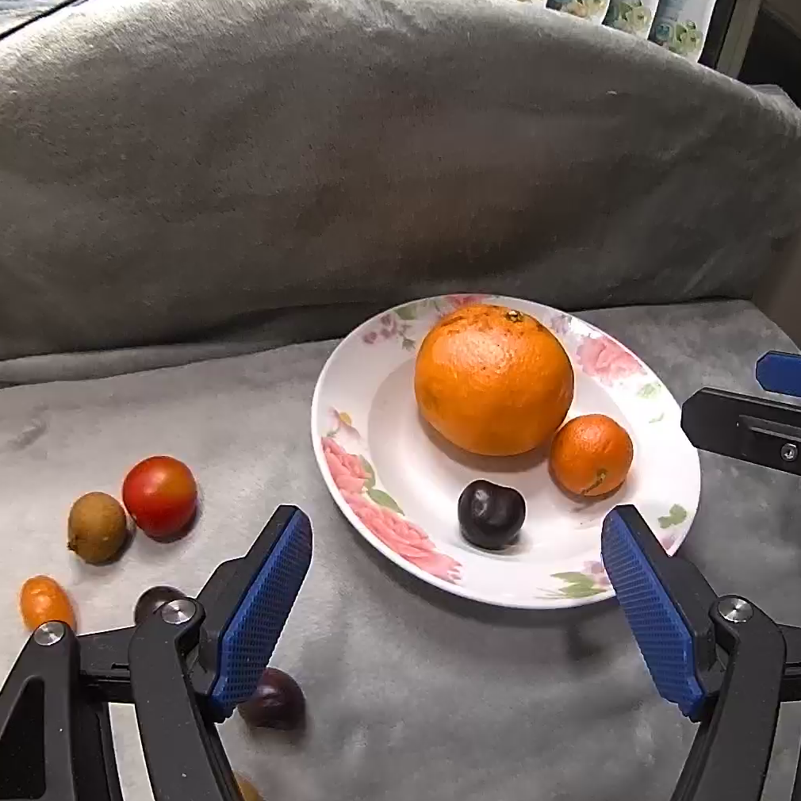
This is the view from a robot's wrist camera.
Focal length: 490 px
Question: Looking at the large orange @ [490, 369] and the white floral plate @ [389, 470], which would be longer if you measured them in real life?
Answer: white floral plate

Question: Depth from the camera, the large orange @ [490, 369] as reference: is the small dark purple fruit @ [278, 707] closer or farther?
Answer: closer

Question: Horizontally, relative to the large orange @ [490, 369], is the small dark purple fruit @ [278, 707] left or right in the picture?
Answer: left

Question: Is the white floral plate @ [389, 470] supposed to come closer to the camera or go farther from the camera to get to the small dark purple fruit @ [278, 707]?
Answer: closer

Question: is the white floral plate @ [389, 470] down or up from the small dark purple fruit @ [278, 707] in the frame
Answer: up

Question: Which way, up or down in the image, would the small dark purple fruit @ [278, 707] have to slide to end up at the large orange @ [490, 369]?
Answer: up

